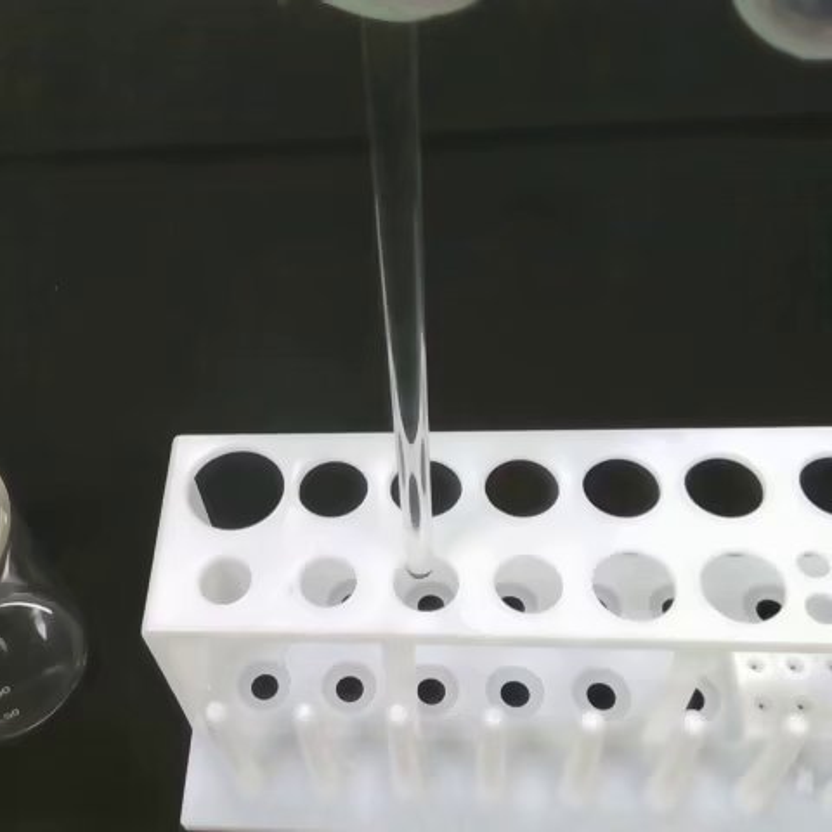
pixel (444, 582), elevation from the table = 8.0 cm
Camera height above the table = 36.7 cm
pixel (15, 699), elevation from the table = 2.6 cm
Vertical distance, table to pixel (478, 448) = 8.8 cm
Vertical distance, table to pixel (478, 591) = 8.9 cm
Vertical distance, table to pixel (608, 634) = 8.9 cm
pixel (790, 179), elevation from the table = 0.0 cm
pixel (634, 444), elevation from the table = 8.9 cm
